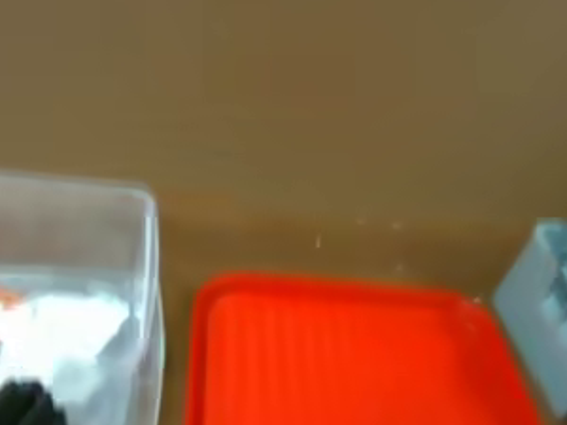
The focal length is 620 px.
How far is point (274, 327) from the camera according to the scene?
557 mm

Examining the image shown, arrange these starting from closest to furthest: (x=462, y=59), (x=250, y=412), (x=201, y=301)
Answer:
(x=250, y=412) < (x=201, y=301) < (x=462, y=59)

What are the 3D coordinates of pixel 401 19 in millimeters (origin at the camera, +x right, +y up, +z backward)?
(119, 193, -601)

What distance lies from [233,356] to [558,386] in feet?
0.968

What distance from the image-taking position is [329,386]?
1.689 feet

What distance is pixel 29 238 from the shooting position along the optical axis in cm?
52.8

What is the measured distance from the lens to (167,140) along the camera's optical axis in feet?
2.134

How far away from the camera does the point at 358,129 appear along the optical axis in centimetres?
67.1

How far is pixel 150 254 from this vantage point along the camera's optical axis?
1.524ft

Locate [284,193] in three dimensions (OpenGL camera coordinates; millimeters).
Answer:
(3, 22, -710)

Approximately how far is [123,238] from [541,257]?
39.0cm

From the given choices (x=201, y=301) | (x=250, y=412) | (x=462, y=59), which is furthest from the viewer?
(x=462, y=59)

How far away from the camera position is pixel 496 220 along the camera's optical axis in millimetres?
779

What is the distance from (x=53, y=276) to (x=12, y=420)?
487 mm

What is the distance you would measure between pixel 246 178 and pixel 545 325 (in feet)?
1.142

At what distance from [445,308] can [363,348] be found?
11.3 centimetres

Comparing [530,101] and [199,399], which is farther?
[530,101]

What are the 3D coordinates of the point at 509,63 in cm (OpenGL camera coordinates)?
(24.7, 16.3, -64.3)

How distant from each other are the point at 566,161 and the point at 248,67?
417mm

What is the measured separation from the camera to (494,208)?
2.520ft

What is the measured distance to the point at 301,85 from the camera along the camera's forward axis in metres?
0.631

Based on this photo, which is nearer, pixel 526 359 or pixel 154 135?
pixel 526 359
